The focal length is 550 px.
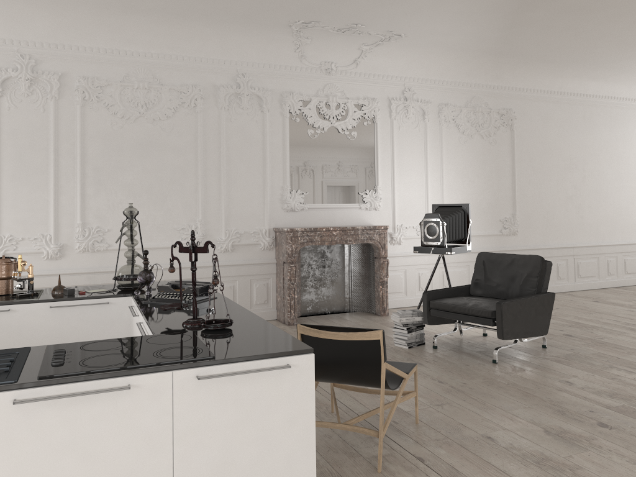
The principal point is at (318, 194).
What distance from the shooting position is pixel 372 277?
774 centimetres

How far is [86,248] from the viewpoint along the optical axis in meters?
6.48

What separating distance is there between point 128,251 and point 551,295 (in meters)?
4.13

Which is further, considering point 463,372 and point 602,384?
point 463,372

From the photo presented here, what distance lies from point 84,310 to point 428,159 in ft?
19.2

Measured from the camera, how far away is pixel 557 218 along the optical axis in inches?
371

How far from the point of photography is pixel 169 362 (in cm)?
210

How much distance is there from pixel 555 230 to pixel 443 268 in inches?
94.1

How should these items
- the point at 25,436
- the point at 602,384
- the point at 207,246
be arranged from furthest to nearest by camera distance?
the point at 602,384, the point at 207,246, the point at 25,436

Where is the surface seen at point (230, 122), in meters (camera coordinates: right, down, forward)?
(-1.16, -0.96, 7.26)

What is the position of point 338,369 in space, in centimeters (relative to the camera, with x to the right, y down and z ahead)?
(13, 106, 332)

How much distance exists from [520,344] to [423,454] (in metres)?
3.02

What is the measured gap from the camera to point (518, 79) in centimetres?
912

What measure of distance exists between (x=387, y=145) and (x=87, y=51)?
13.9 ft

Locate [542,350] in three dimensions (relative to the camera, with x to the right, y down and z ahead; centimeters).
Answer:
(229, 159, 561)

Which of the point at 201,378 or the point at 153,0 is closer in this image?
the point at 201,378

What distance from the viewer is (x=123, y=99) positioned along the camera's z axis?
22.1 feet

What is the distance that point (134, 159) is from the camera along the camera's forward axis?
22.2ft

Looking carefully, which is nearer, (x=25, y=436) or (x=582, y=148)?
(x=25, y=436)

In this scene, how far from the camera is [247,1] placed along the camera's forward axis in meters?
6.16

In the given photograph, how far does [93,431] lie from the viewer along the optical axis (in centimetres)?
195

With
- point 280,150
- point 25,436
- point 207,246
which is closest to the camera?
point 25,436

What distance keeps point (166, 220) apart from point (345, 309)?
9.40 feet
